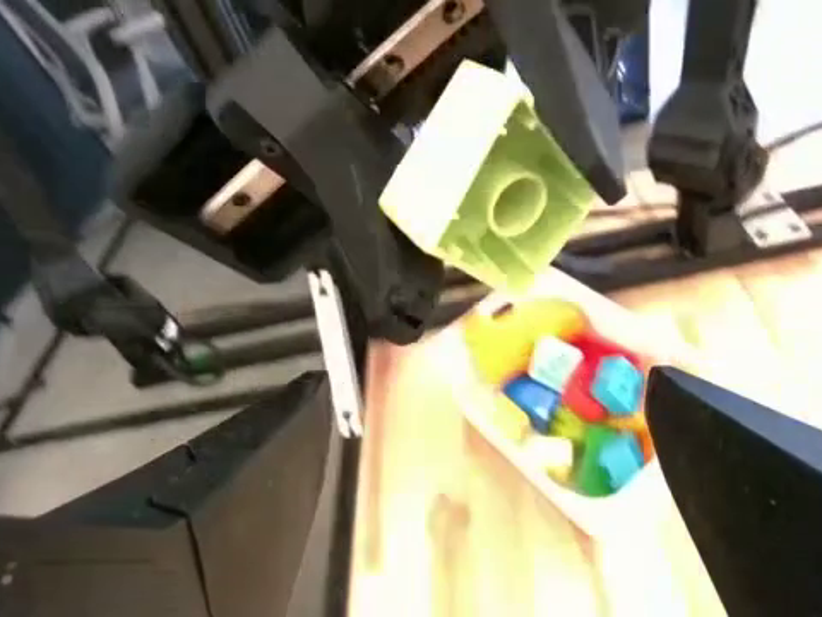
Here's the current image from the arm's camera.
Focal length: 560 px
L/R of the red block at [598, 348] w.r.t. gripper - right
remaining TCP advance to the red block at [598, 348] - 32.8 cm
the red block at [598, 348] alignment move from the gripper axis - right 11.4 cm, down 14.3 cm
